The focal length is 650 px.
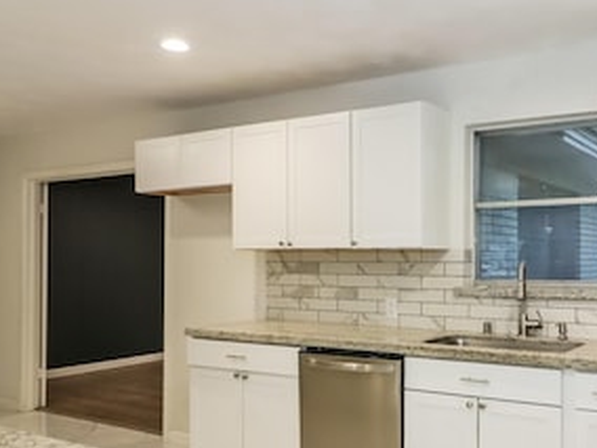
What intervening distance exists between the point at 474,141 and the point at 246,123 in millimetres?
1635

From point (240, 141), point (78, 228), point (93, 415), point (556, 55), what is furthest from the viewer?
point (78, 228)

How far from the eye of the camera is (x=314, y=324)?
391 centimetres

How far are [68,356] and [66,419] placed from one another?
2.27 m

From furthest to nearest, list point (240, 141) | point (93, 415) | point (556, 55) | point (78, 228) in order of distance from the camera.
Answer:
1. point (78, 228)
2. point (93, 415)
3. point (240, 141)
4. point (556, 55)

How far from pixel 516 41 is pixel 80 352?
6.50 meters

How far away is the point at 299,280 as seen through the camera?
420 cm

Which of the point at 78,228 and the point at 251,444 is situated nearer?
the point at 251,444

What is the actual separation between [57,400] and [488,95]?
5.06m

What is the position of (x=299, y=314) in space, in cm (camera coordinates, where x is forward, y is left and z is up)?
(417, -2, -58)

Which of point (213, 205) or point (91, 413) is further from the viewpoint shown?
point (91, 413)

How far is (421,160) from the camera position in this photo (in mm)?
3311

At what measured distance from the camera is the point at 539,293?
3.13 meters

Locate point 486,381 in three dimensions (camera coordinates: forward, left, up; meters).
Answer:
(2.61, -0.80, -0.67)

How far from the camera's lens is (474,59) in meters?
3.42

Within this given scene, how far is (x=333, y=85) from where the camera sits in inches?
160

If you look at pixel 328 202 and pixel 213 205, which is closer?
pixel 328 202

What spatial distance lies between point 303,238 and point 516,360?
5.21 feet

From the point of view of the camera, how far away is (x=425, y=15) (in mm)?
2924

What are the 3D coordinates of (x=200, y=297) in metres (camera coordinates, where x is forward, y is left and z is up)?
(4.83, 0.66, -0.54)

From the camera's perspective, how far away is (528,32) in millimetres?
2981

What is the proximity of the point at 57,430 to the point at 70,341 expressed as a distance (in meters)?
2.63

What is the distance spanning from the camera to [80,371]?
797 centimetres
